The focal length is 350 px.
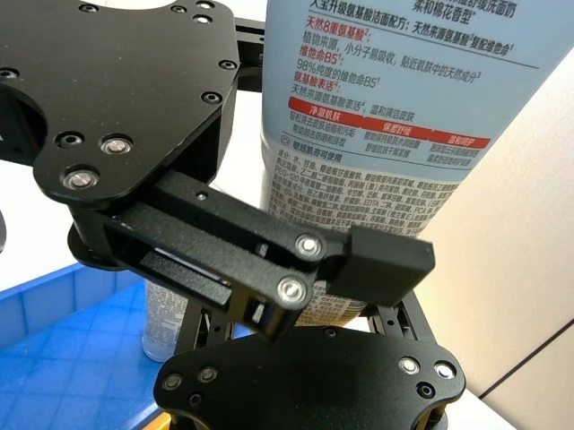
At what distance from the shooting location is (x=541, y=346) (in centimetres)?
39.2

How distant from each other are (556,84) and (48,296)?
536 millimetres

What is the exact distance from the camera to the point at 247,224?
0.075 metres

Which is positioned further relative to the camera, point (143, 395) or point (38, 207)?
point (38, 207)

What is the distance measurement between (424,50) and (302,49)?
2.7 centimetres

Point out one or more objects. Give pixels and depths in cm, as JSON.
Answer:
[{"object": "tube", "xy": [377, 134], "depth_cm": 9.0}]

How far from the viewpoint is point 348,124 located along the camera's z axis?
0.289 feet

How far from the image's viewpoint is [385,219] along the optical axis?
0.108 meters

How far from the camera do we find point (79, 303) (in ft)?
1.260

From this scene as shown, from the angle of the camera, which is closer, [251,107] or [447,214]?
[447,214]

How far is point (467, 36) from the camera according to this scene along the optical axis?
0.240 feet

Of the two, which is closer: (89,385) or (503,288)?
(89,385)

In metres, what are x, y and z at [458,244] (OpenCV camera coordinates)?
(0.206, 0.036, 0.426)

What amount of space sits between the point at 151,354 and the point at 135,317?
61 mm

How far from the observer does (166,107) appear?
7.9 cm

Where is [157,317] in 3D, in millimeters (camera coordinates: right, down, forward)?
(-121, 96, 324)

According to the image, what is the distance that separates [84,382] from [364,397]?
1.101ft

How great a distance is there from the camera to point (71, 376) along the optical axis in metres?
0.335
